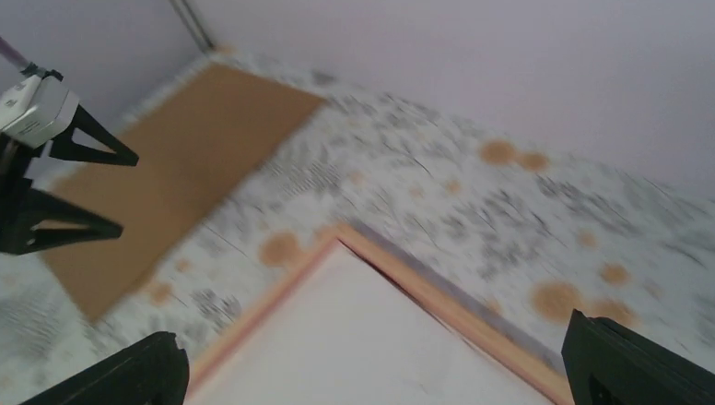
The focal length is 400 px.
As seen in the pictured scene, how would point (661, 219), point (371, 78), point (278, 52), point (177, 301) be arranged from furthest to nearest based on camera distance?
point (278, 52), point (371, 78), point (177, 301), point (661, 219)

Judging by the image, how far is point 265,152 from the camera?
1.786 feet

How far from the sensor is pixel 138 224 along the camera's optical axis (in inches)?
20.59

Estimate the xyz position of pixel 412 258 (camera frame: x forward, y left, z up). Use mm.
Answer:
(387, -54, -55)

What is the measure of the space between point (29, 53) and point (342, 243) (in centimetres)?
60.2

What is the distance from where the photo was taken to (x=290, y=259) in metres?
0.43

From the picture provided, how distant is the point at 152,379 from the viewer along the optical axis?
82 mm

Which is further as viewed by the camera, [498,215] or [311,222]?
[311,222]

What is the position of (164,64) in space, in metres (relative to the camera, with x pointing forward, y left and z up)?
(0.772, 0.371, 0.266)

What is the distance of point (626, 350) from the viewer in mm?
73

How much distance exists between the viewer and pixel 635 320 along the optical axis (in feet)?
0.98

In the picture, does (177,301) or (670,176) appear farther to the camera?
(177,301)

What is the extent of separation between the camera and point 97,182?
24.01 inches

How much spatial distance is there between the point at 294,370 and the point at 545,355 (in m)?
0.21

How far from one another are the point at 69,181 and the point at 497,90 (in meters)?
0.65

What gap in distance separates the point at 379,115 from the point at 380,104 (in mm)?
23

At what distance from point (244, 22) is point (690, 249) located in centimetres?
68.4

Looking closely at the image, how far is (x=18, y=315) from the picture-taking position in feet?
1.59

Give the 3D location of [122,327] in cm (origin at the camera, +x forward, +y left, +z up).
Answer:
(43.0, 25.7, -13.7)

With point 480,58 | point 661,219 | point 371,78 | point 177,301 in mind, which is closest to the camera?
point 661,219

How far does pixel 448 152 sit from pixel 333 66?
248mm

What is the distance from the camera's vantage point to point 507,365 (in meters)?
0.31

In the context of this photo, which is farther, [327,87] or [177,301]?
[327,87]
